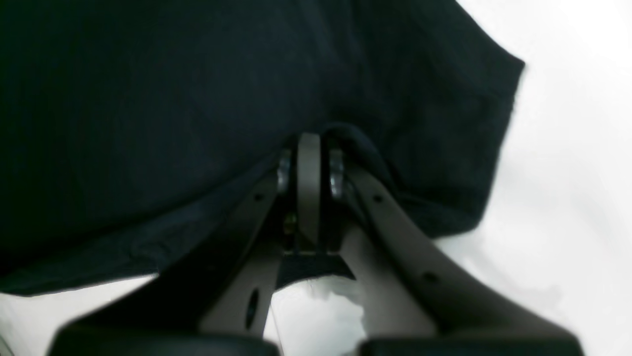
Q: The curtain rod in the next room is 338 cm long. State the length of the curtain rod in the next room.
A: The curtain rod in the next room is 338 cm long.
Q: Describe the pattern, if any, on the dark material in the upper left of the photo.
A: Plain, with no visible pattern
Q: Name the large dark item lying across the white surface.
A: A piece of fabric
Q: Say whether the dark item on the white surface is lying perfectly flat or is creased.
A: It is creased, with folds bunched near the gripper.
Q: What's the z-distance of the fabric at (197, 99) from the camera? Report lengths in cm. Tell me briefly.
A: The fabric at (197, 99) sits 16.2 cm from the camera.
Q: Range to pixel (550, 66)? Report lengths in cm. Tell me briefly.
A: The estimated depth of pixel (550, 66) from the camera is 14.2 cm.
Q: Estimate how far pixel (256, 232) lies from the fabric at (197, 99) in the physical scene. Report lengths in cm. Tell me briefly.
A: distance from the fabric at (197, 99) to pixel (256, 232) is roughly 12.3 cm
